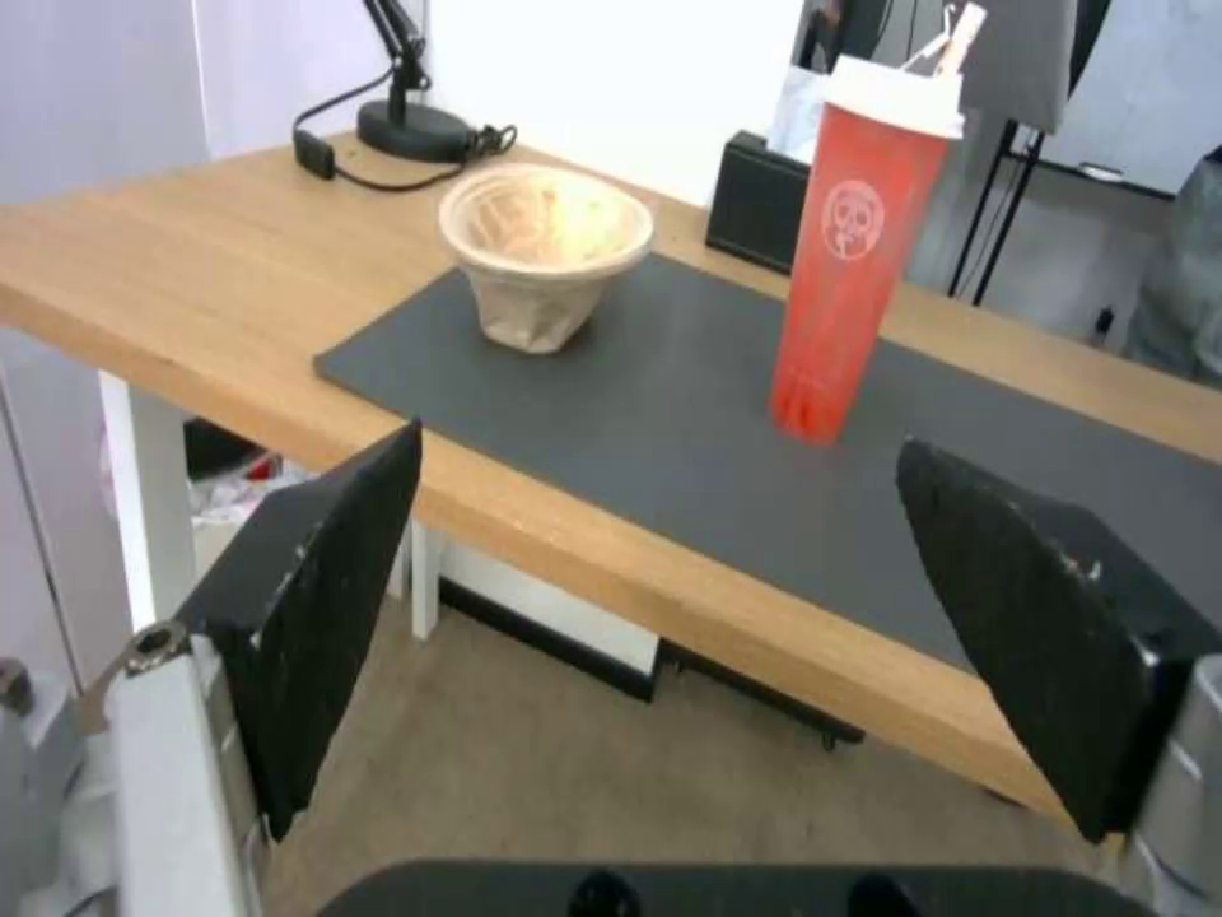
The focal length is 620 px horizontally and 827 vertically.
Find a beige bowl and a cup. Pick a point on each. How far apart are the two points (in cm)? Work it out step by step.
Beige bowl: at (541, 237), depth ≈ 55.9 cm
Cup: at (889, 129), depth ≈ 36.7 cm
Offset across the image ≈ 22.8 cm
Depth offset = 55.9 - 36.7 = 19.2 cm
Distance = √(offset across the image² + depth offset²) = √(22.8² + 19.2²) = 29.8 cm
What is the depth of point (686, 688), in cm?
139.2
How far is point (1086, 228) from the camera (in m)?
2.844
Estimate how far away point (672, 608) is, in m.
0.331
